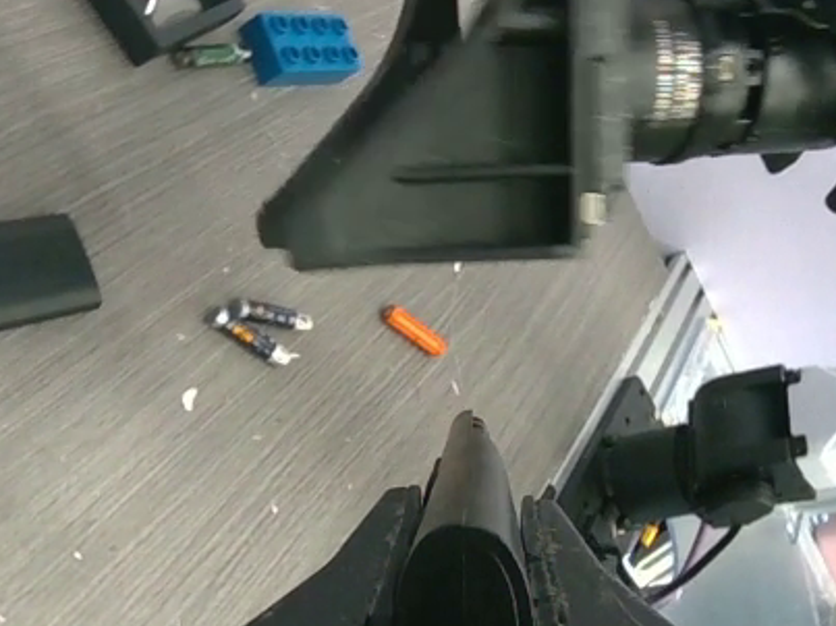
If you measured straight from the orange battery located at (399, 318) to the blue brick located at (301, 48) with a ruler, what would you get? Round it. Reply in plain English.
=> Close to 6 inches.
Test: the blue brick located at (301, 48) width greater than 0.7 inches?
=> Yes.
